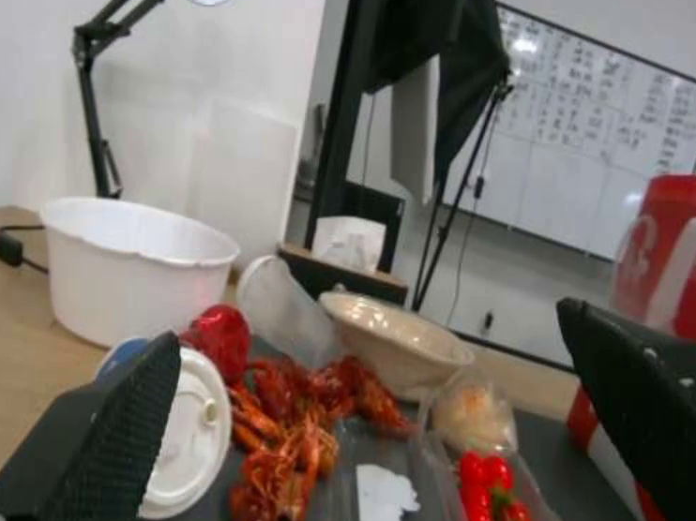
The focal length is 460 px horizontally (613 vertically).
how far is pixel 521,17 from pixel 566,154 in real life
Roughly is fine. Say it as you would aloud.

sixty-four centimetres

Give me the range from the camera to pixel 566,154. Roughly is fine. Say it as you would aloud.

two hundred seventy-three centimetres

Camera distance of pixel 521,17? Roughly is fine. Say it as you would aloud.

two hundred fifty-nine centimetres

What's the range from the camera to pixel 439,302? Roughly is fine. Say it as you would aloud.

three hundred eleven centimetres

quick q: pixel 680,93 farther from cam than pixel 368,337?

yes

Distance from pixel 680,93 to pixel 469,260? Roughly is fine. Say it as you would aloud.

one hundred forty centimetres

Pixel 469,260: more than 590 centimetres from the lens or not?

no

